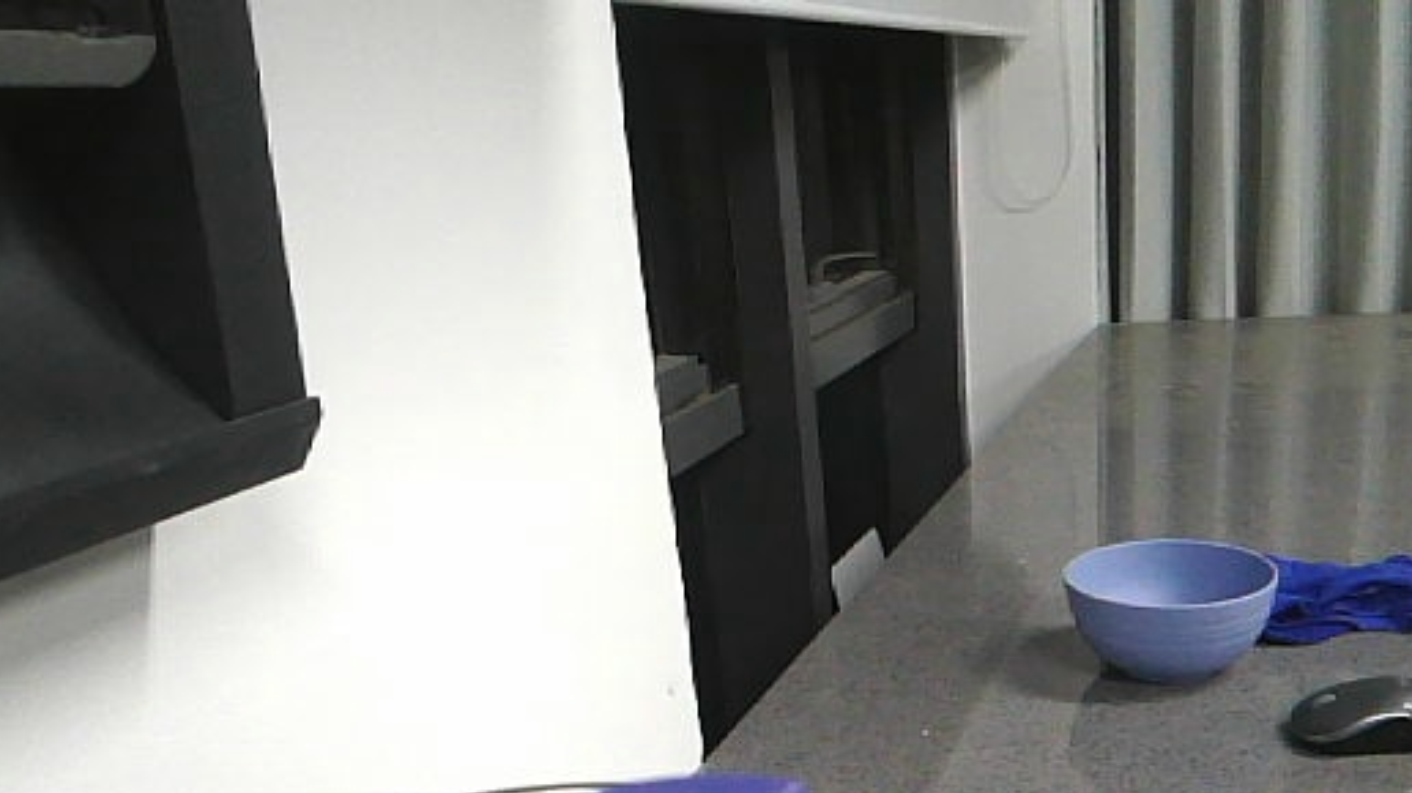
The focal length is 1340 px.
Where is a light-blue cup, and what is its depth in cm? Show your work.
Position in the image: (1167, 608)
Endpoints: (1071, 611), (1271, 611)
Apparent span = 1271 − 1071 = 200 px
Actual span ≈ 13.2 cm
Distance = focal length × actual span / apparent span = 1340 × 13.2 / 200 = 88.4 cm
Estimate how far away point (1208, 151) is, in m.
2.434
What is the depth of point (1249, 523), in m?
1.295
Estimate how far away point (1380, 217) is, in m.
2.350
